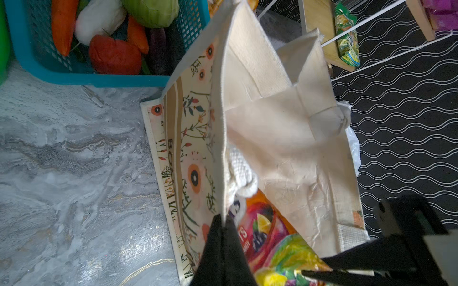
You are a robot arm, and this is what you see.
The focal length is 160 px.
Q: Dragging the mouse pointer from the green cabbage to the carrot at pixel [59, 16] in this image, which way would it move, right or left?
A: left
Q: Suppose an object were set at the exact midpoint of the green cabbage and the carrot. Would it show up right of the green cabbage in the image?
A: no
